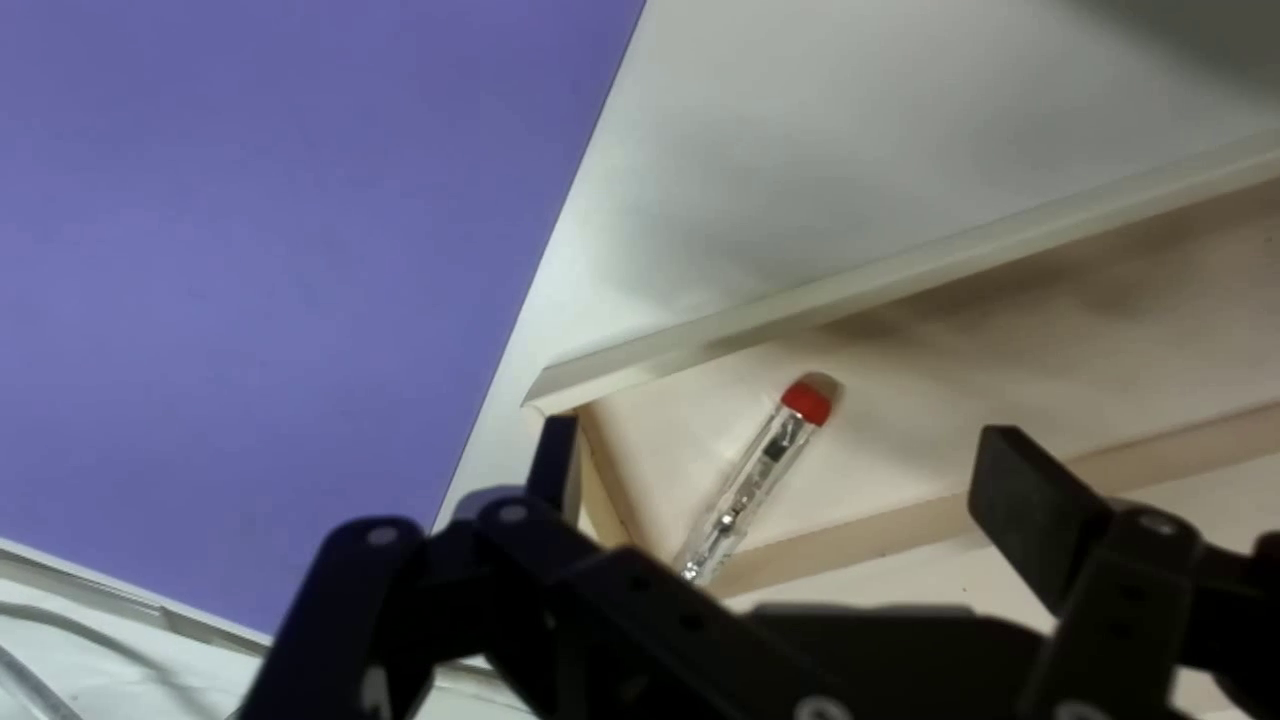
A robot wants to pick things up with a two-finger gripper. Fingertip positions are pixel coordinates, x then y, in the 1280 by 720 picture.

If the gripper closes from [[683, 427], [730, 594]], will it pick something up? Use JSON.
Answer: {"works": false, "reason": "blocked"}

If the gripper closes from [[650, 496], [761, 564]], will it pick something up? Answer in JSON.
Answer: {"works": false, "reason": "blocked"}

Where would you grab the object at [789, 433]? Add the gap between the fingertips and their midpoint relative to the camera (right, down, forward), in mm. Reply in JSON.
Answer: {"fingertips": [[682, 454], [805, 513]], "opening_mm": 46, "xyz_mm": [33, 40, 241]}

